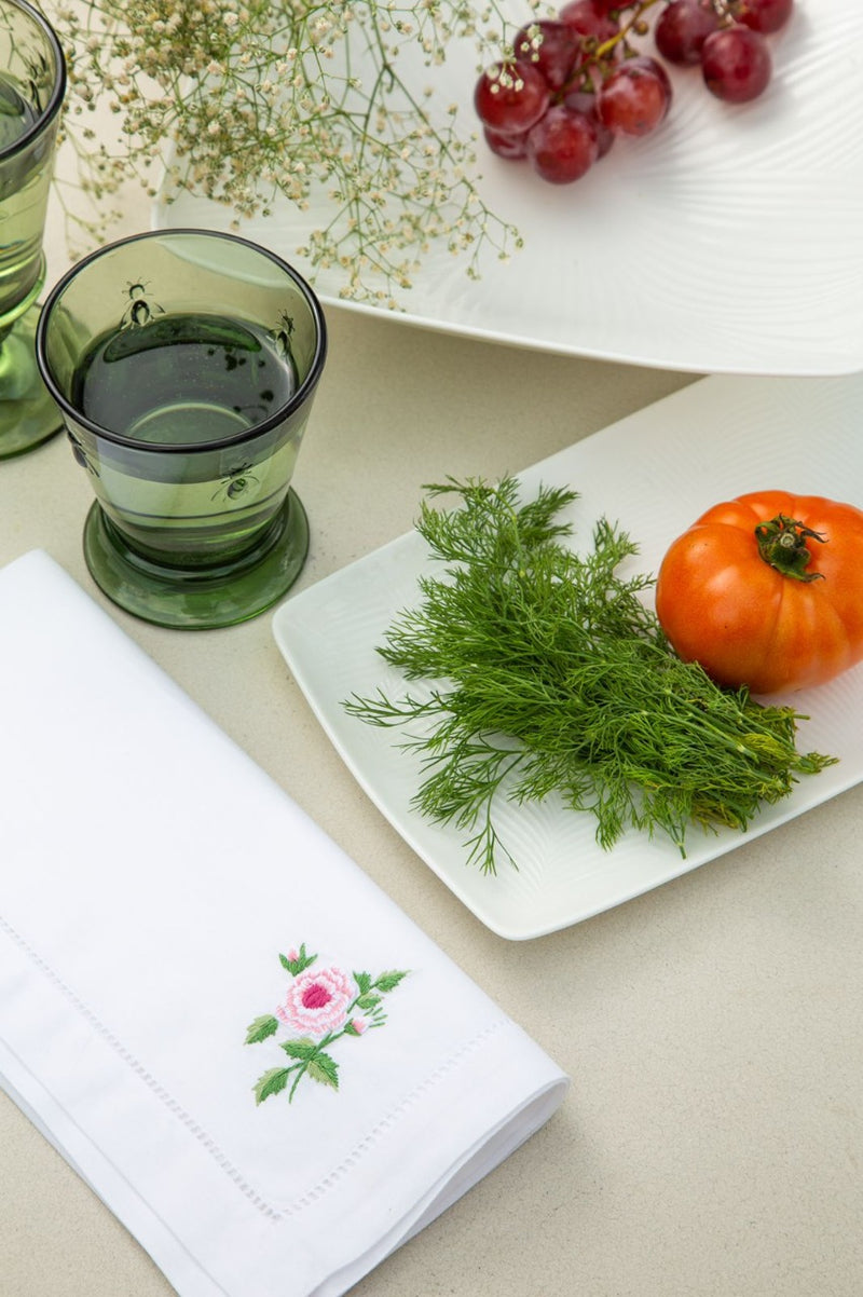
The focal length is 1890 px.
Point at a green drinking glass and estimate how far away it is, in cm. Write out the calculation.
Position in the image: (188, 421)
Opposite edges: (173, 230), (204, 627)
Size in the image = sqrt((204 - 173)^2 + (627 - 230)^2) = 398 px
Real size: about 12.1 cm
Depth = focal length * real size / size in the image = 1890 * 12.1 / 398 = 57.5 cm
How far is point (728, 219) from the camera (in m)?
0.651
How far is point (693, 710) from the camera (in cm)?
54.7
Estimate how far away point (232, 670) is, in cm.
59.0
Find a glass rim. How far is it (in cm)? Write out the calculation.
Position in the image: (191, 444)
Opposite edges: (36, 345), (326, 347)
Size in the image = sqrt((326 - 36)^2 + (347 - 345)^2) = 290 px
Real size: about 8.2 cm
Depth = focal length * real size / size in the image = 1890 * 8.2 / 290 = 53.4 cm
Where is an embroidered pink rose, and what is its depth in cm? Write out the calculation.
Position in the image: (317, 1021)
Opposite edges: (255, 1093), (387, 969)
Size in the image = sqrt((387 - 255)^2 + (1093 - 969)^2) = 181 px
Real size: about 4.9 cm
Depth = focal length * real size / size in the image = 1890 * 4.9 / 181 = 51.2 cm
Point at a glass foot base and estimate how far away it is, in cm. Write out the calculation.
Position in the image: (199, 584)
Opposite edges: (95, 578), (300, 571)
Size in the image = sqrt((300 - 95)^2 + (578 - 571)^2) = 205 px
Real size: about 6.5 cm
Depth = focal length * real size / size in the image = 1890 * 6.5 / 205 = 59.9 cm
